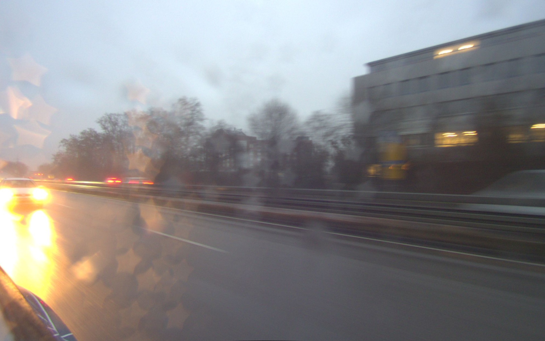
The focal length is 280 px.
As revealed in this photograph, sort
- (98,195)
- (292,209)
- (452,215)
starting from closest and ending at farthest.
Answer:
(452,215) < (292,209) < (98,195)

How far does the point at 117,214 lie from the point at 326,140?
87.8ft

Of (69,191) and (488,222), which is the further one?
(69,191)

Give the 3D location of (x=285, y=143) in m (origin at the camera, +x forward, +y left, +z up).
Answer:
(39.77, -2.47, 3.61)

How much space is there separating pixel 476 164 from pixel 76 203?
29.0 metres

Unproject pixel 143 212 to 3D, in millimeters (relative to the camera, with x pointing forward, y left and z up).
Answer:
(12535, 5535, -1844)

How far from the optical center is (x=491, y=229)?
21.3ft

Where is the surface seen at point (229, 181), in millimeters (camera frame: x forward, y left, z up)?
(41164, 5644, -1621)

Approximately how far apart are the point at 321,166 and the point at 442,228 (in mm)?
27256

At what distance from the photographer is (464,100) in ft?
124

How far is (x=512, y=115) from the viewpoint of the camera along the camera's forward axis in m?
20.9

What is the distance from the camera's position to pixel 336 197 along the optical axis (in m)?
9.27

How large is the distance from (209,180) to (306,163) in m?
16.5

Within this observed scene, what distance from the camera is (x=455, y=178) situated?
22.4 metres

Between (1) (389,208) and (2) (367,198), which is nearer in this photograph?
(1) (389,208)

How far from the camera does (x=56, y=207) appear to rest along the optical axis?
46.5 ft

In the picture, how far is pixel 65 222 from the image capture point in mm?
9722

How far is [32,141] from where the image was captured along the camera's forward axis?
3.69 metres

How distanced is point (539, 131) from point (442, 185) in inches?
282

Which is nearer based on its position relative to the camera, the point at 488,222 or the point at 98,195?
the point at 488,222

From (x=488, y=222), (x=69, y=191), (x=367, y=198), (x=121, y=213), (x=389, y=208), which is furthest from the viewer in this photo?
(x=69, y=191)

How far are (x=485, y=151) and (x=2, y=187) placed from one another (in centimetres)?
3179

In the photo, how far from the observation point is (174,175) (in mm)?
50819
